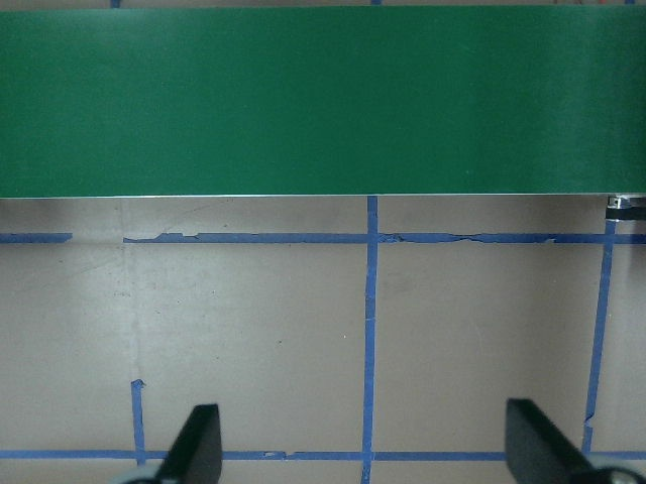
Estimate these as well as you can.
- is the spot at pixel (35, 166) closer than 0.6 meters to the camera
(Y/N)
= Y
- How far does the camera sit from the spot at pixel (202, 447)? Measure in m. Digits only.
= 0.13
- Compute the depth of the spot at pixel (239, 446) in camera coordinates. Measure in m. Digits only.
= 0.51
